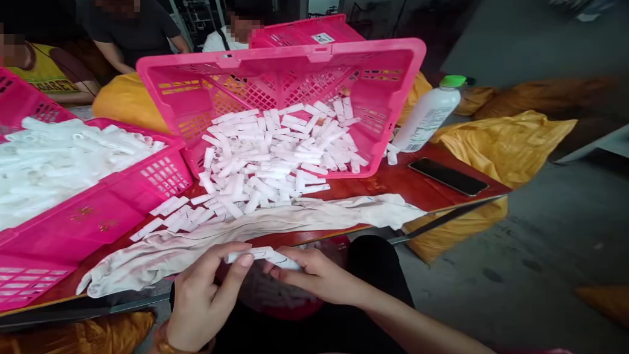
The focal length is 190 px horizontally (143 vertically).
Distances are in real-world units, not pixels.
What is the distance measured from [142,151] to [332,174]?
1.471 ft

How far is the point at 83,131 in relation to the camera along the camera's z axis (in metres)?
0.297

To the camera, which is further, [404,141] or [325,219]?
[404,141]

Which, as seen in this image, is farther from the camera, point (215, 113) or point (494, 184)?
point (494, 184)

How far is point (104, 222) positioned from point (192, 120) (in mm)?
361

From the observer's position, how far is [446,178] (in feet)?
3.235

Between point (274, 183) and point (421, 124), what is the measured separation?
0.433 meters

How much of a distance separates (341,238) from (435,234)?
21.39 inches

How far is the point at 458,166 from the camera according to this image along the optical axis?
1.930ft

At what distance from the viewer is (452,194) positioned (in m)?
0.529

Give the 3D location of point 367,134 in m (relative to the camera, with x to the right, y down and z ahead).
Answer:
(0.125, -0.136, 0.500)

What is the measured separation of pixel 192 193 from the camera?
1.501 ft

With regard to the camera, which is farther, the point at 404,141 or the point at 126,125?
the point at 404,141

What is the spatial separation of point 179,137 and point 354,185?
1.455ft

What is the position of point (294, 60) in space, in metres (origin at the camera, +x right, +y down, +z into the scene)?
(-0.050, -0.362, 0.446)

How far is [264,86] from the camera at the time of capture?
1.569 feet

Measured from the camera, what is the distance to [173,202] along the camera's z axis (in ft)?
1.334

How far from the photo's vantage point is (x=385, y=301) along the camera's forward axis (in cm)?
25.2

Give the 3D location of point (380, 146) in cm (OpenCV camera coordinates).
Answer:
(14.4, -9.1, 47.3)

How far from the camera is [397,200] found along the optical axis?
1.542ft

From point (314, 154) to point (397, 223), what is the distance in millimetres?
284
